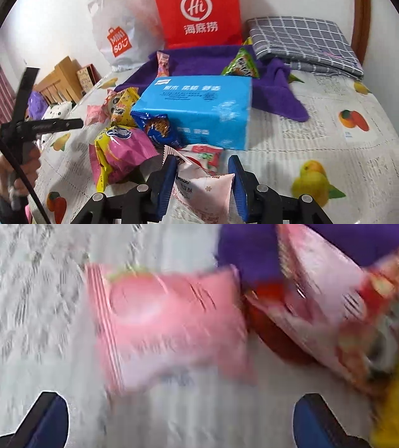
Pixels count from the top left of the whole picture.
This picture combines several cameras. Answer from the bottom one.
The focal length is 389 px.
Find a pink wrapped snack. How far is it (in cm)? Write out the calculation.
Location: (165, 330)
Edges: (96, 330), (243, 308)
Size in the image = √((243 − 96)² + (330 − 308)²) = 149 px
Physical size ≈ 6.1 cm
Depth = focal length × physical size / size in the image = 389 × 6.1 / 149 = 15.9 cm
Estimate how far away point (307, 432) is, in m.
0.103
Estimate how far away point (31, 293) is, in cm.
17.4
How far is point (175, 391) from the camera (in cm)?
15.9
